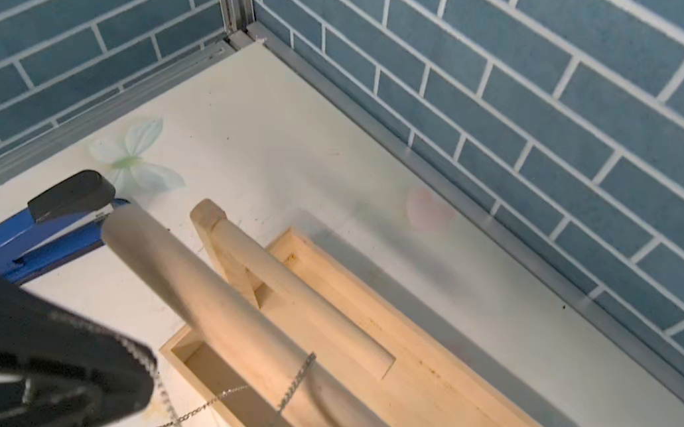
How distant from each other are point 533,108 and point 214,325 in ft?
1.136

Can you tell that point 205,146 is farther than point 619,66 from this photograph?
Yes

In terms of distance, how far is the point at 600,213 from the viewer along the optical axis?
39.4 cm

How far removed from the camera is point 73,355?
97 mm

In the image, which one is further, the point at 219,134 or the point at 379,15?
the point at 219,134

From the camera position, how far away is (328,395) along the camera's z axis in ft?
0.413

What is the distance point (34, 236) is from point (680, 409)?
0.579 m

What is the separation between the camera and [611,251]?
1.330 ft

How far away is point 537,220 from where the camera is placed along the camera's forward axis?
0.451 m

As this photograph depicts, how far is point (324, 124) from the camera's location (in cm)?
53.2

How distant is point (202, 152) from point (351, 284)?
0.232m

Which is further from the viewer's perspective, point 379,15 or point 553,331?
point 379,15

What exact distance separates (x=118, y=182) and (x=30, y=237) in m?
0.106

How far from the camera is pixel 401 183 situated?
1.614ft

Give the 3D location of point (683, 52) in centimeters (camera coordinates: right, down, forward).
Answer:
(21.3, -9.2, 29.4)

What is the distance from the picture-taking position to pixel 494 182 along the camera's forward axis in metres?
0.472

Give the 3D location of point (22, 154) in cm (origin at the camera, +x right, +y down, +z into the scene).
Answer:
(-36.1, -5.9, 50.6)
